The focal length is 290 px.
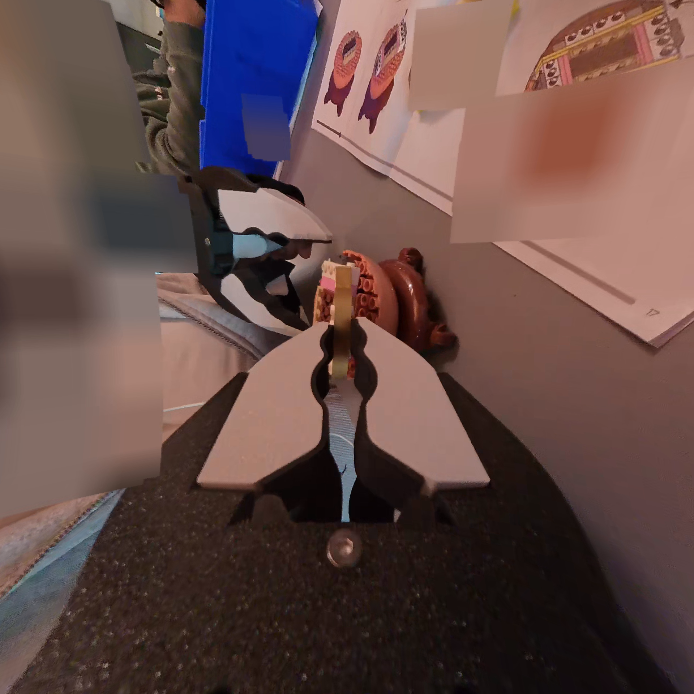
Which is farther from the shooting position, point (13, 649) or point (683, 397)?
point (13, 649)

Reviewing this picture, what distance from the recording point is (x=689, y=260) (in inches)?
3.72

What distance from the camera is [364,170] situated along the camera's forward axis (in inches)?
10.07

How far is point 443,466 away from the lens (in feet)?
0.22

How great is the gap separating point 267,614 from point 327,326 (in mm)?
90

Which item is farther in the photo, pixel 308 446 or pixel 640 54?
pixel 640 54

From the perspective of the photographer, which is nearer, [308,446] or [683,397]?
[308,446]

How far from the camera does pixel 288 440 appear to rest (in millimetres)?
72

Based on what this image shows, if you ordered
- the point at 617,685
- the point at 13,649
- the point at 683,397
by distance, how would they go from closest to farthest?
the point at 617,685
the point at 683,397
the point at 13,649

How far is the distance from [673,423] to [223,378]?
0.939ft

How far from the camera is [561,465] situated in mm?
127

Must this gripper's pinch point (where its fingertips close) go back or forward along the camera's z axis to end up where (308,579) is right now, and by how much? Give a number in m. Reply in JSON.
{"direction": "back", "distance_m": 0.098}

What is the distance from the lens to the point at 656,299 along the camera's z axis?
100 millimetres

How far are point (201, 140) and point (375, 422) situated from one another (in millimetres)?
668

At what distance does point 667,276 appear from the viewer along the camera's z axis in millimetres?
99

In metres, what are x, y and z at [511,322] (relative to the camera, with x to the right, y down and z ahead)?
(0.082, -0.012, 0.145)

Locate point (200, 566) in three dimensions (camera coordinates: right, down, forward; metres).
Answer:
(-0.024, 0.035, 0.047)

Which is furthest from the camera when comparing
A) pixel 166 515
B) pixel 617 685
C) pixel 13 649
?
pixel 13 649

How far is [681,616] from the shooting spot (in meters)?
0.10

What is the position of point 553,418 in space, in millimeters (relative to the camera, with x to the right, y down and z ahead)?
(92, 32, 129)

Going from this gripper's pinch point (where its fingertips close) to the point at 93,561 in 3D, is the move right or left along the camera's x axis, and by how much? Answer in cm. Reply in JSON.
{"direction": "left", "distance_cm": 4.3}

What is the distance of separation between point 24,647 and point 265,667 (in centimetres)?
26.4

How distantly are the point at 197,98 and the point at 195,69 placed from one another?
4.9 cm

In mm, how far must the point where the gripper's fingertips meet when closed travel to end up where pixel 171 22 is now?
894

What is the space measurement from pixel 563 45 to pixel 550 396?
15.2 cm

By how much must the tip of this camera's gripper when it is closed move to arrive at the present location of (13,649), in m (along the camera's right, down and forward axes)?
(-0.195, 0.188, 0.028)

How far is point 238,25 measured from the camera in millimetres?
301
